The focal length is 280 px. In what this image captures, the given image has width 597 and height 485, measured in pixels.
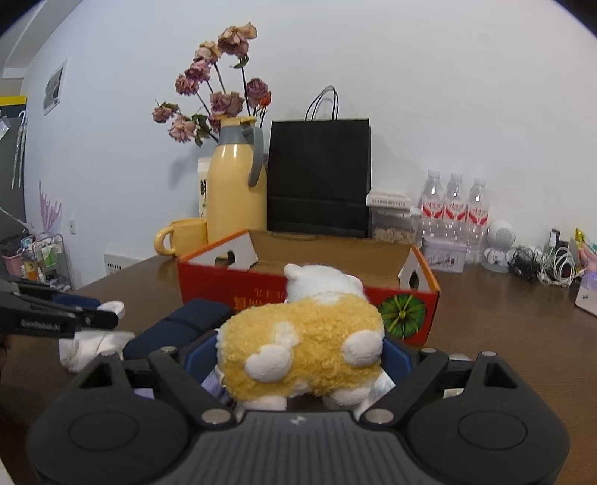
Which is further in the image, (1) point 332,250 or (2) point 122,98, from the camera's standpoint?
(2) point 122,98

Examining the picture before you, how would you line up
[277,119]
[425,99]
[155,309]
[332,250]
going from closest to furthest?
[155,309]
[332,250]
[425,99]
[277,119]

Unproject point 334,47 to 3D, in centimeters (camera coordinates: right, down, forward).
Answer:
(9.9, -62.7, 59.3)

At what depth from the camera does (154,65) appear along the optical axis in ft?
2.558

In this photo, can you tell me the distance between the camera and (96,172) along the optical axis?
3.381 feet

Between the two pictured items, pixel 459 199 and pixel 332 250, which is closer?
pixel 332 250

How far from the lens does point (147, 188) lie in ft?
3.109

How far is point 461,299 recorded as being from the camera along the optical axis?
0.421 metres

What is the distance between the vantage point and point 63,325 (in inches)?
5.52

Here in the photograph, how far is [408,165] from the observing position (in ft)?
2.125

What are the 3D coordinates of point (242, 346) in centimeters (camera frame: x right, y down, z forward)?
(-2.3, 3.2, 10.9)

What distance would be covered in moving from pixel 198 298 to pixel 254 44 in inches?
31.69

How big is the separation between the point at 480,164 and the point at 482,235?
0.190 m

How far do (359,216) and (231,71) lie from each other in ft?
2.081

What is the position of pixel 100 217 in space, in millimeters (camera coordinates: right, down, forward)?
(-980, -255, 1100)

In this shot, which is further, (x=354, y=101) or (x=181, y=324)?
(x=354, y=101)

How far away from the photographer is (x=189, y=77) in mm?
501

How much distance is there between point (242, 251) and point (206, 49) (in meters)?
0.522

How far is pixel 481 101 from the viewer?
0.516 metres

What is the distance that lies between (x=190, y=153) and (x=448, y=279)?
0.863 metres

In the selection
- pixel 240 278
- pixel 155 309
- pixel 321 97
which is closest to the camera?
pixel 240 278

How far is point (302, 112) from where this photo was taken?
27.14 inches

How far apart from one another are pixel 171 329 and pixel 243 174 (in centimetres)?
37.9
